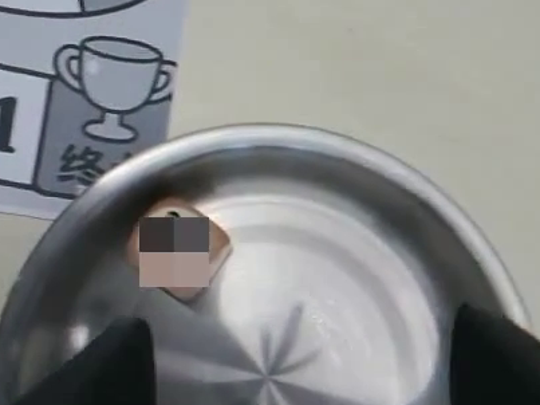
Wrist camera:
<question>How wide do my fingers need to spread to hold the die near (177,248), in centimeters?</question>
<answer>About 3.2 centimeters</answer>
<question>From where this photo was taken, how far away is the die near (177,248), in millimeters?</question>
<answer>About 231 millimeters</answer>
